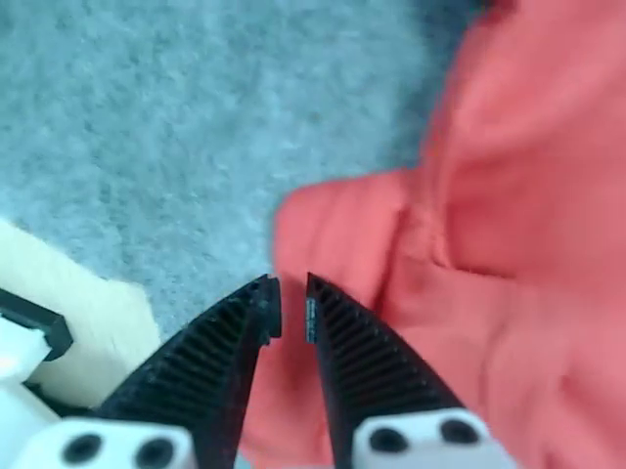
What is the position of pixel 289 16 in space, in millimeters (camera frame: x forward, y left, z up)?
(107, 4, 52)

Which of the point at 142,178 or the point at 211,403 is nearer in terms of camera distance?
the point at 211,403

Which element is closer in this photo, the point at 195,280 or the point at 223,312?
the point at 223,312

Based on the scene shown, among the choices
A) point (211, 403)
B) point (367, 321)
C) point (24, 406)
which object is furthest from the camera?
point (24, 406)

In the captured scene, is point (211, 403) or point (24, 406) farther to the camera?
point (24, 406)

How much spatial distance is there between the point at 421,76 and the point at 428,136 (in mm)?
15

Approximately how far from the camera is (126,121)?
0.123 metres

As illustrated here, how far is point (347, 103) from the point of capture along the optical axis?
0.118 meters

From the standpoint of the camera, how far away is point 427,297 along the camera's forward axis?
13.4 centimetres

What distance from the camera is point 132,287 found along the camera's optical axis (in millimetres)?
149

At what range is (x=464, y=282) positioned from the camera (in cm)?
13.1

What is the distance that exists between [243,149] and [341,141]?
0.028 metres

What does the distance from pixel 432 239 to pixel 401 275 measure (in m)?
0.015

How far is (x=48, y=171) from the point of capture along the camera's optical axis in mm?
131

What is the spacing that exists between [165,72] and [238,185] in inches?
1.39

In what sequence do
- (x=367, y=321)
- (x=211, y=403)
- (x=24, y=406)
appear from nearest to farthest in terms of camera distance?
(x=211, y=403)
(x=367, y=321)
(x=24, y=406)

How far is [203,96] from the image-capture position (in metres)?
0.118

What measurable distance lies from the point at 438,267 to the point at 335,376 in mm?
54

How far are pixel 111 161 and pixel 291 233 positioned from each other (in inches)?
2.21

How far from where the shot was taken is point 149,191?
5.20 inches

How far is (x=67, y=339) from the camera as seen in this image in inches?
6.27

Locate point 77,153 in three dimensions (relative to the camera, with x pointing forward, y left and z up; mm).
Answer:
(128, 66, 22)

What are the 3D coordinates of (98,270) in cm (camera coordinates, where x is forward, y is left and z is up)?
(14.7, 6.9, -1.3)
